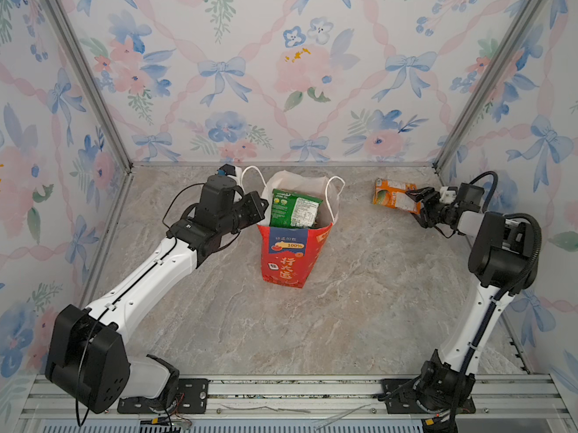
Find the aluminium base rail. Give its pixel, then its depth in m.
(243, 410), 0.740 m
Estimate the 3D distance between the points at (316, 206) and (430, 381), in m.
0.438
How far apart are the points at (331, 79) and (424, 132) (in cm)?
41.1
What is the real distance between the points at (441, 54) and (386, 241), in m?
0.572
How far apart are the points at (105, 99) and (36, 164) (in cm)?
36.5
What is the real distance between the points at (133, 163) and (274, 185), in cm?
67.0
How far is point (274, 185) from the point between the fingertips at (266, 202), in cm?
7.0
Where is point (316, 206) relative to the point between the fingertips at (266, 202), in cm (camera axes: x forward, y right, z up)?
-1.0, 12.1, -1.2
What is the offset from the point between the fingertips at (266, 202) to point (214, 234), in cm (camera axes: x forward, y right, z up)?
-20.8, -9.6, -5.7
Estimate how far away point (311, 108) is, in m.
1.090
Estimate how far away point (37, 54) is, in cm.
78.8
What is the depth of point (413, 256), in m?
0.997
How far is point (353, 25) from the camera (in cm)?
89.1
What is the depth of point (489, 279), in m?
0.605
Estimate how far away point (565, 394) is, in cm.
74.4
